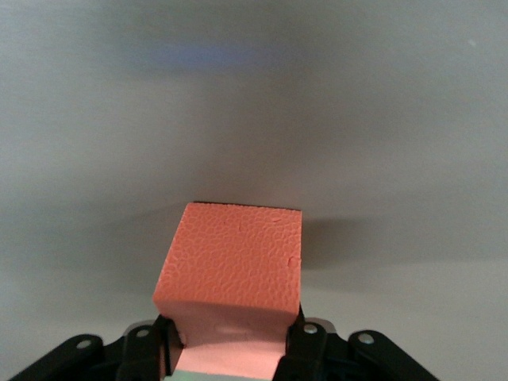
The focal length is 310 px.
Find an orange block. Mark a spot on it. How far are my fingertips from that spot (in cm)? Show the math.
Where the fingertips would meet: pixel (235, 303), depth ≈ 16.4 cm
Orange block: pixel (228, 287), depth ≈ 12.5 cm
Forward = object depth - fingertip depth = 12.5 - 16.4 = -3.9 cm
Right of the fingertips ≈ -0.1 cm
Down from the fingertips ≈ -2.1 cm
Distance = √(forward² + right² + down²) = √((-3.9)² + (-0.1)² + (-2.1)²) = 4.4 cm
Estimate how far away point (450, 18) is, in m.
0.109
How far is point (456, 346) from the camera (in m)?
0.230
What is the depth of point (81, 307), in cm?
25.8
